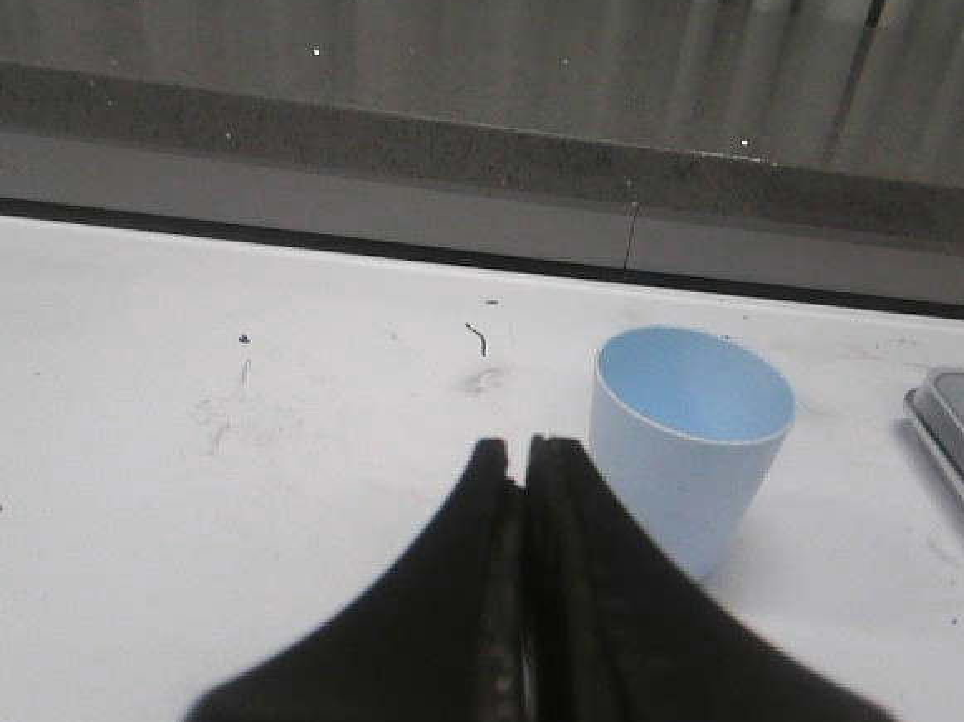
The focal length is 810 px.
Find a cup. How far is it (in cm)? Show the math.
Pixel: (692, 445)
Opposite edges: (592, 393), (760, 484)
Apparent size = sqrt((760 - 592)^2 + (484 - 393)^2) = 191 px
Physical size ≈ 6.9 cm
Distance = focal length * physical size / apparent size = 810 * 6.9 / 191 = 29.3 cm
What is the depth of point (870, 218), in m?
0.529
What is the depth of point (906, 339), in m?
0.538
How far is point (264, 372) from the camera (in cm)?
41.1
